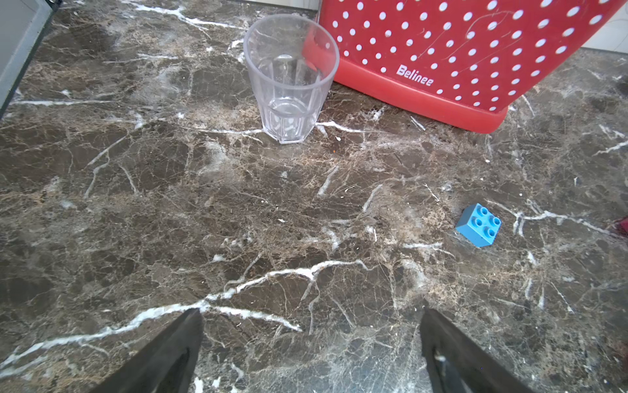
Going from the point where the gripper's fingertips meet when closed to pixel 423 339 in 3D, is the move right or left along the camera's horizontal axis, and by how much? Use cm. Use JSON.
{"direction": "right", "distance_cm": 4.8}

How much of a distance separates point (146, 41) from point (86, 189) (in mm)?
195

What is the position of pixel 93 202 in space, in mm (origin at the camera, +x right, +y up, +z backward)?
(-211, -5, -212)

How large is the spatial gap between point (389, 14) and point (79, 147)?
0.340m

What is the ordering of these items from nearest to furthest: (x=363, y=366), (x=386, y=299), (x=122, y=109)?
(x=363, y=366) < (x=386, y=299) < (x=122, y=109)

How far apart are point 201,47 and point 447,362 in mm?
380

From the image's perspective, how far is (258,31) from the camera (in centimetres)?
19.8

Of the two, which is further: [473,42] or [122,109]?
[122,109]

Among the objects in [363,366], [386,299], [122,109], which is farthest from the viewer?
[122,109]

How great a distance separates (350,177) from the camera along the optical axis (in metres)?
0.260

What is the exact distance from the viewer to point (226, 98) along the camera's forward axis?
27.3cm

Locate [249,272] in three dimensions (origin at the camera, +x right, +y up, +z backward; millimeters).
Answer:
(-60, -67, -210)

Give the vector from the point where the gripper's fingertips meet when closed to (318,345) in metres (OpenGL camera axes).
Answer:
(0.006, -0.075, -0.103)

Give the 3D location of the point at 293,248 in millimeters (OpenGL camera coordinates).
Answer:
(-19, -49, -224)

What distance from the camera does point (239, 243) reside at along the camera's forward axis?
0.218 meters

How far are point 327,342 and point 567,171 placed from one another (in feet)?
1.310

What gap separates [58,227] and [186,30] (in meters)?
0.268

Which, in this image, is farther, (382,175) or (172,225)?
(382,175)

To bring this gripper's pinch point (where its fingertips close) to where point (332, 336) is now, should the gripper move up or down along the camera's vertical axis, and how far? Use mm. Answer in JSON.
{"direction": "down", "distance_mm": 70}

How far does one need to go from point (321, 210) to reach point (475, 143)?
0.790ft

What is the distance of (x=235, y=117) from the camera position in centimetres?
26.6

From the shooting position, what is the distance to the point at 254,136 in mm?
260

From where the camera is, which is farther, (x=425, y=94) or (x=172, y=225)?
(x=425, y=94)

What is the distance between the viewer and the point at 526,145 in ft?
1.047

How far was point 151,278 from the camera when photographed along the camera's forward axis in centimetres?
19.8

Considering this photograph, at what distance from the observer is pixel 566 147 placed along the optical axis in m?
0.328

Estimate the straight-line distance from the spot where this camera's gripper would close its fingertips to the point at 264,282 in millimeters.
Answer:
125
